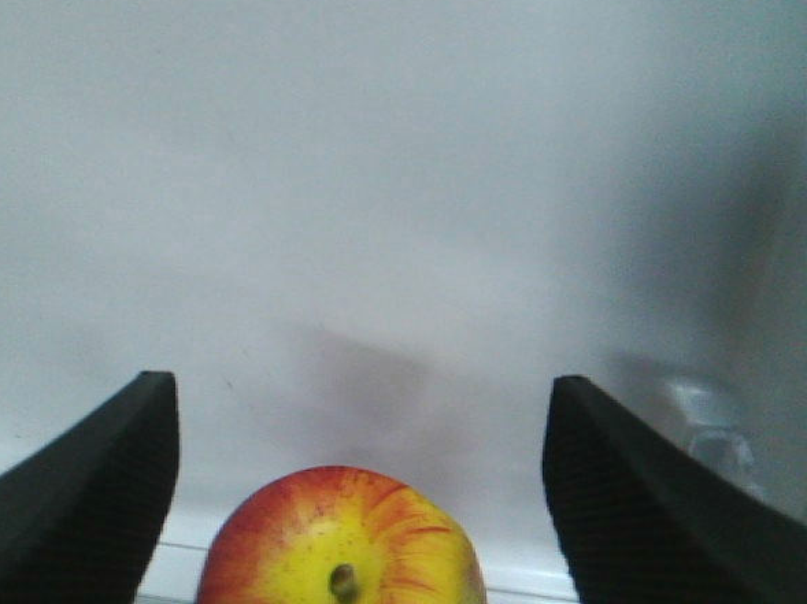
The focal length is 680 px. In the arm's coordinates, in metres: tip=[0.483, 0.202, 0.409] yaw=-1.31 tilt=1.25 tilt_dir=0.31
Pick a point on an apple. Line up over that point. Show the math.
Apple: pixel (340, 549)
Going straight down, the gripper lands at: (398, 584)
Error right in the picture ≈ -0.014 m
Error up in the picture ≈ 0.010 m
Picture right, in the arm's axes = (cos(yaw), sin(yaw)) = (cos(-1.31), sin(-1.31)) = (0.258, -0.966)
Picture up, in the arm's axes = (-sin(yaw), cos(yaw)) = (0.966, 0.258)
Move = error right × picture right + error up × picture up = -0.014 × (0.258, -0.966) + 0.010 × (0.966, 0.258) = (0.006, 0.016) m
Target = tip + move = (0.483, 0.202) + (0.006, 0.016) = (0.489, 0.218) m
Distance to move = √(0.006² + 0.016²) = 0.017 m
Lined up before moving (within 0.02 m)? 0.017 < 0.02, so yes
